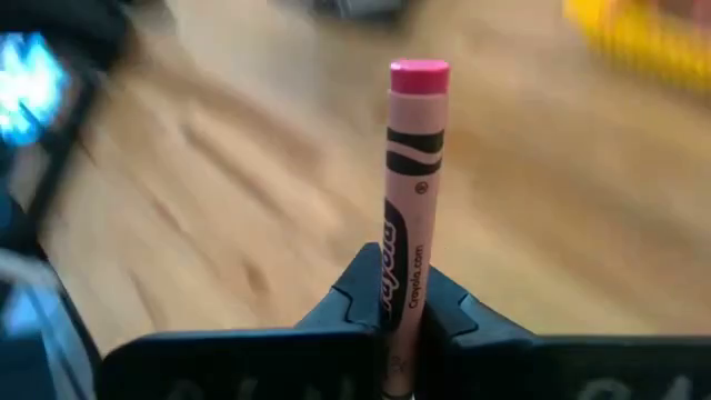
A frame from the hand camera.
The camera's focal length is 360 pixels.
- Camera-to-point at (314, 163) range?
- 35.8 centimeters.
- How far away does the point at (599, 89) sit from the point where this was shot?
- 24.8 centimeters.
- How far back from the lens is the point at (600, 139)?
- 24.4 centimeters.
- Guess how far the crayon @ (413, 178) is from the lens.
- 6.1 centimeters.
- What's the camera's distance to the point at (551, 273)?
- 24.8 centimeters.
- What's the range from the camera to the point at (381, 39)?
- 34.0 centimeters.
